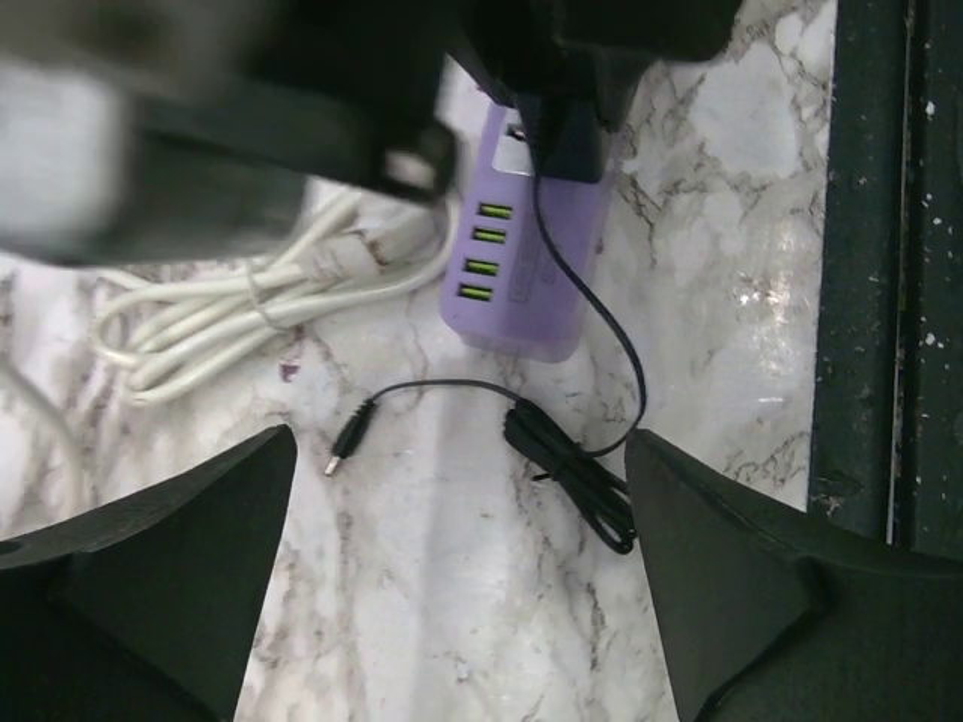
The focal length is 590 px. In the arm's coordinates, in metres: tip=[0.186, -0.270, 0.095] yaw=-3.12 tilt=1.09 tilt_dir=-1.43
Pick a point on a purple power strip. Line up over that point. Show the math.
Purple power strip: pixel (516, 309)
Spot straight below the gripper: (519, 459)
Error right in the picture: about 0.005 m
Error up in the picture: about 0.051 m
Picture right, in the arm's axes = (cos(yaw), sin(yaw)) = (cos(-3.12), sin(-3.12)) = (-1.000, -0.022)
Picture up, in the arm's axes = (-sin(yaw), cos(yaw)) = (0.022, -1.000)
Move = error right * picture right + error up * picture up = 0.005 * (-1.000, -0.022) + 0.051 * (0.022, -1.000) = (-0.004, -0.051) m
Target = tip + move = (0.186, -0.270) + (-0.004, -0.051) = (0.182, -0.321) m
Length of the move = sqrt((-0.004)^2 + (-0.051)^2) = 0.051 m
Already lined up (within 0.02 m)? 0.051 >= 0.02, so no
